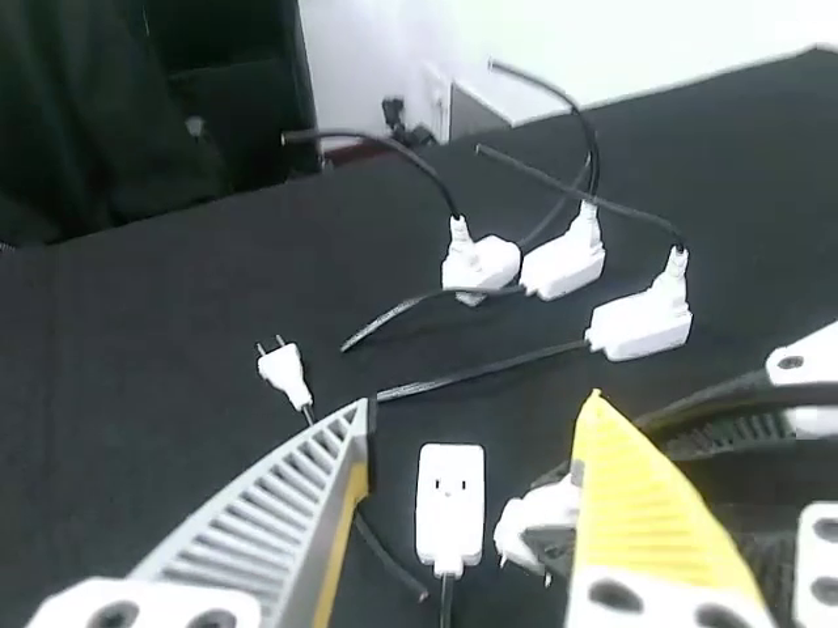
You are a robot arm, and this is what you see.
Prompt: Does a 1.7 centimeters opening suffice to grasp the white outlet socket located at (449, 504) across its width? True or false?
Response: False

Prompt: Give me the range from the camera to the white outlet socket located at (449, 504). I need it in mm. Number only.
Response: 263

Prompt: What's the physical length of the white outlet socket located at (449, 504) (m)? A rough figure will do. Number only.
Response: 0.06

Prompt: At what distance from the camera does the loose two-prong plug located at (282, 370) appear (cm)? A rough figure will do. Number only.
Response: 33

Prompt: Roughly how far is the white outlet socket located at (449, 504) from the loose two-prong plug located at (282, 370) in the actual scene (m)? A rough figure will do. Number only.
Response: 0.12

